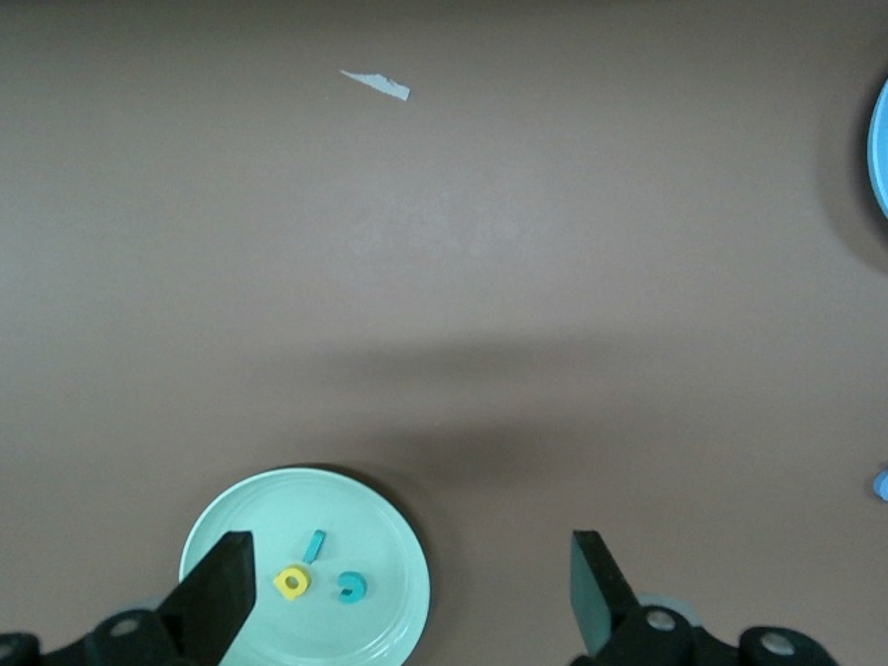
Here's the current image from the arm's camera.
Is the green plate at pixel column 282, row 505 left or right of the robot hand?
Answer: left
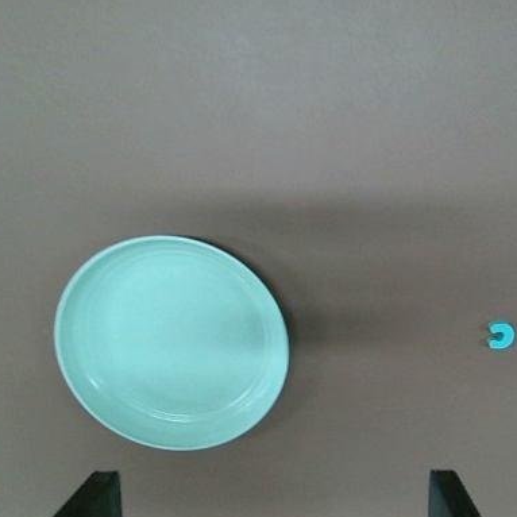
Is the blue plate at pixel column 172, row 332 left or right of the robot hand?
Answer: left
